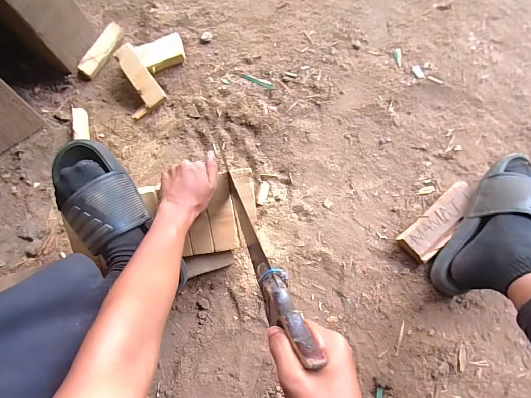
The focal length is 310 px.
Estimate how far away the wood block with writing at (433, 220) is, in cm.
57.5
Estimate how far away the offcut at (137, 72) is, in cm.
65.1
